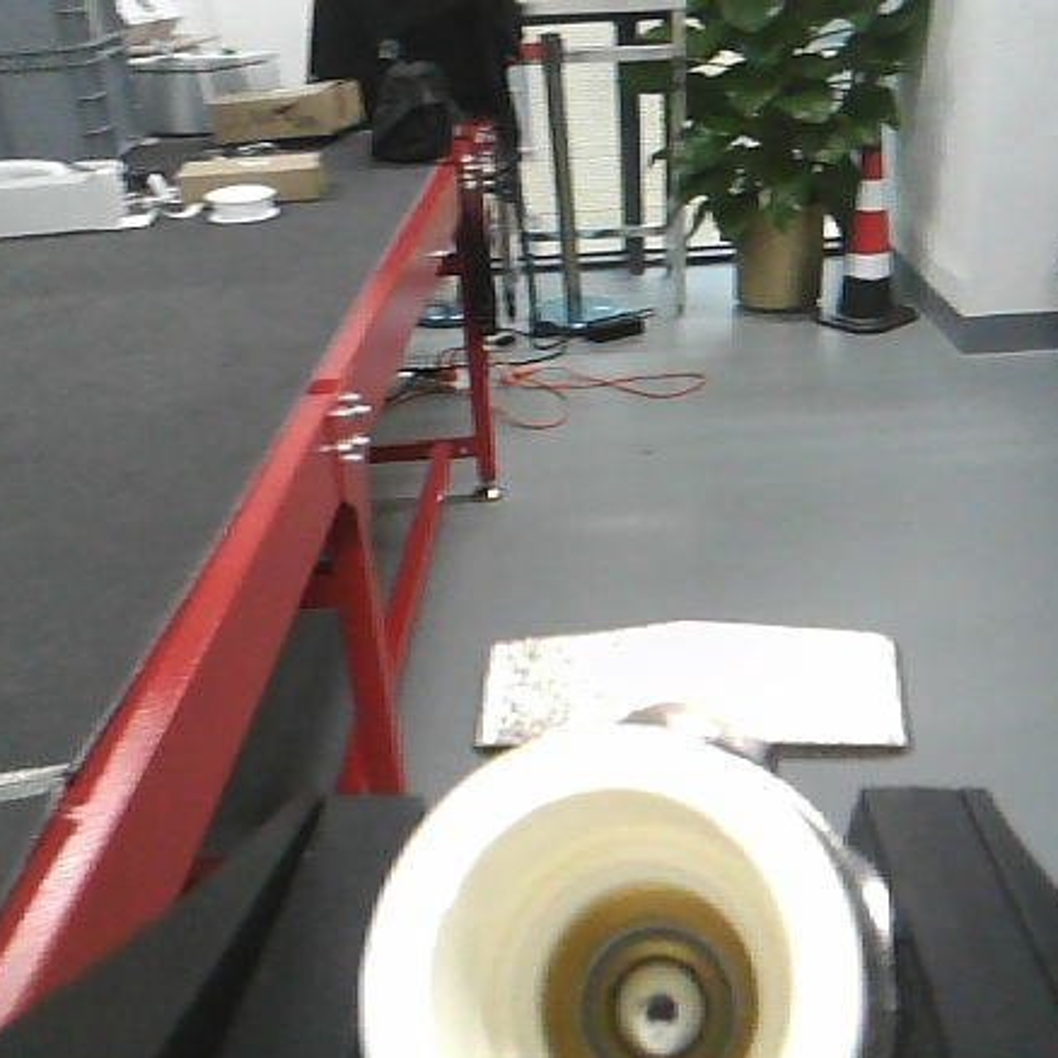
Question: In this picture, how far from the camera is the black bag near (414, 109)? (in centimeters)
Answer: Close to 217 cm.

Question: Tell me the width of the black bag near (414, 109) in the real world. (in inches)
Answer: Probably around 6 in.

